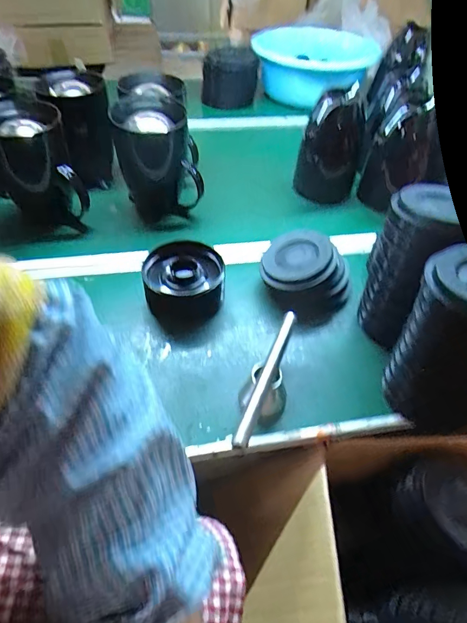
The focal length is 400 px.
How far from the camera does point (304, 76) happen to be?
1.171m

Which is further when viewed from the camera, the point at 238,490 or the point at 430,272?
the point at 238,490

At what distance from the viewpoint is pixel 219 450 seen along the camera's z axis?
1.572 ft

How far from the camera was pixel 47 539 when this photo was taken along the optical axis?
0.695ft

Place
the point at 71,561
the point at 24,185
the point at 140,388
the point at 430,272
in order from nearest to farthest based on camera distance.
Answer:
1. the point at 71,561
2. the point at 140,388
3. the point at 430,272
4. the point at 24,185

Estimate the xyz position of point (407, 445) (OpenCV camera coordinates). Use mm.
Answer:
(229, 176, 528)

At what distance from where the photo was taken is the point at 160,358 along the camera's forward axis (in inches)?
22.41

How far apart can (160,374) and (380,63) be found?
117.4 cm

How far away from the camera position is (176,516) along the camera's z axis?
23.9 centimetres

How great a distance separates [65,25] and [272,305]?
1449 millimetres

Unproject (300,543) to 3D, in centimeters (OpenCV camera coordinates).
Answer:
(7.8, 26.9, 46.5)

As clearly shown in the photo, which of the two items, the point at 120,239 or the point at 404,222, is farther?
the point at 120,239

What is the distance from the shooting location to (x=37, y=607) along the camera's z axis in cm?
28.3

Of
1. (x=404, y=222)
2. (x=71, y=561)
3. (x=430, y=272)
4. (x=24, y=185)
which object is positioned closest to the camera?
(x=71, y=561)

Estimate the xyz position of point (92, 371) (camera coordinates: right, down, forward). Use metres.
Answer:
(-0.078, 0.033, 0.221)

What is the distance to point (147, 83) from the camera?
76.0 cm

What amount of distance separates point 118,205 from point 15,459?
68.0 centimetres

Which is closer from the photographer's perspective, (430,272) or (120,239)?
(430,272)

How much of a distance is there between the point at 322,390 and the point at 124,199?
0.547 metres

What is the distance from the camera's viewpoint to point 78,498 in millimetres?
207

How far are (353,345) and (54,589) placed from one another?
0.514 meters

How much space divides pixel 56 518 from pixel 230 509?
40.8 centimetres

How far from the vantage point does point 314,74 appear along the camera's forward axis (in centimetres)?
116.7
